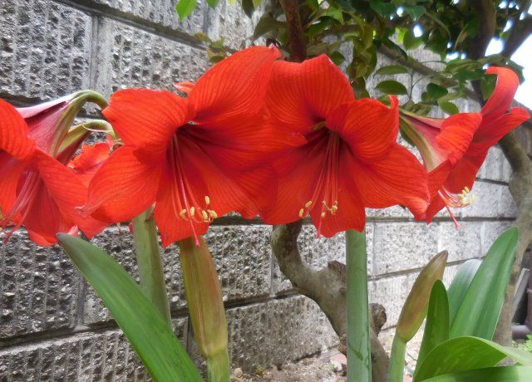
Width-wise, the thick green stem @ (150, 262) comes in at 20 mm.
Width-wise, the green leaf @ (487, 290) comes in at 44 mm.
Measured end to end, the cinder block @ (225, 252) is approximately 344 mm.
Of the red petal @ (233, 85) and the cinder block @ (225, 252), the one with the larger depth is the cinder block.
